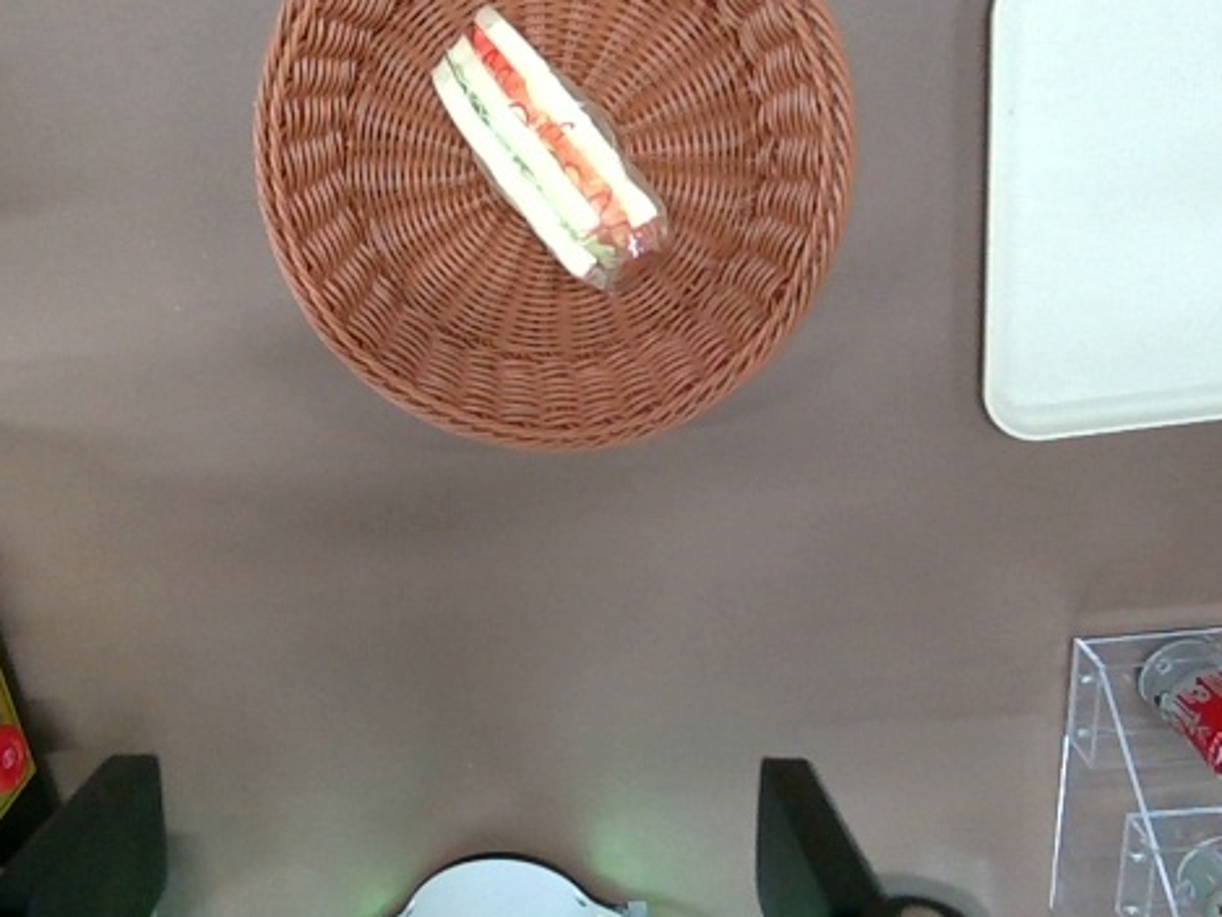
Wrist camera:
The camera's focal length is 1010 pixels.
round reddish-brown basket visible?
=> Yes.
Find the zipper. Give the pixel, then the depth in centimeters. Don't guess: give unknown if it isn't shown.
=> unknown
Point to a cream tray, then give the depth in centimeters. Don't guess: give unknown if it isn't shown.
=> column 1189, row 175, 53.5 cm
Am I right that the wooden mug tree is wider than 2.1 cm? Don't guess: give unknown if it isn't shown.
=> unknown
